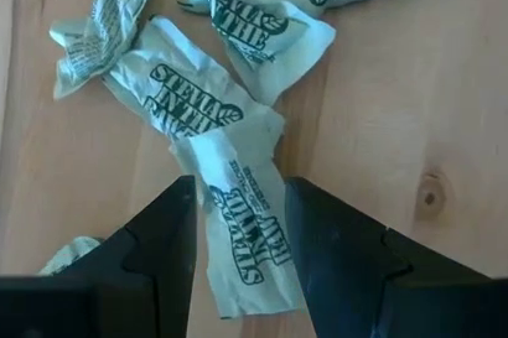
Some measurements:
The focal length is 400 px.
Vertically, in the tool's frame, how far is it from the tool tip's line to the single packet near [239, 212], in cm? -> 0.9 cm down
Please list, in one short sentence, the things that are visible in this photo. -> Several pale green printed packets, a wooden surface and two black gripper fingers are visible.
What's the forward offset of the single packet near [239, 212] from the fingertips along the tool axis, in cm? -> 0.6 cm
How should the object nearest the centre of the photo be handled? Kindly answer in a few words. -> Gently, to avoid tearing it.
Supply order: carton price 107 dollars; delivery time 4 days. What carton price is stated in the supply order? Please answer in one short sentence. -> The stated carton price is 107 dollars.
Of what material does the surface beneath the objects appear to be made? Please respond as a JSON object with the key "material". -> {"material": "wood"}
